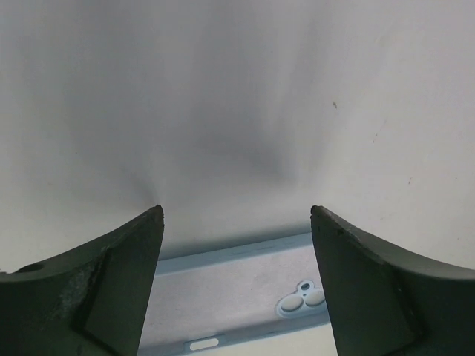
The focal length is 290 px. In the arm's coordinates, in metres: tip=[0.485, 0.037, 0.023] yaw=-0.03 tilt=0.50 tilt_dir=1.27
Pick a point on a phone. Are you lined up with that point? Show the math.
Phone: at (249, 292)
Where the gripper would land: (234, 206)
Error right in the image ≈ 0.010 m
Error up in the image ≈ -0.066 m
Image right, in the arm's axes = (cos(yaw), sin(yaw)) = (cos(-0.03), sin(-0.03)) = (1.000, -0.030)
Image up, in the arm's axes = (-sin(yaw), cos(yaw)) = (0.030, 1.000)
Move = error right · image right + error up · image up = 0.010 · (1.000, -0.030) + (-0.066) · (0.030, 1.000) = (0.008, -0.066) m
Target = tip + move = (0.485, 0.037) + (0.008, -0.066) = (0.493, -0.029) m
Distance to move = √(0.008² + (-0.066)²) = 0.066 m
Lined up (within 0.02 m)? 0.066 ≥ 0.02, so no
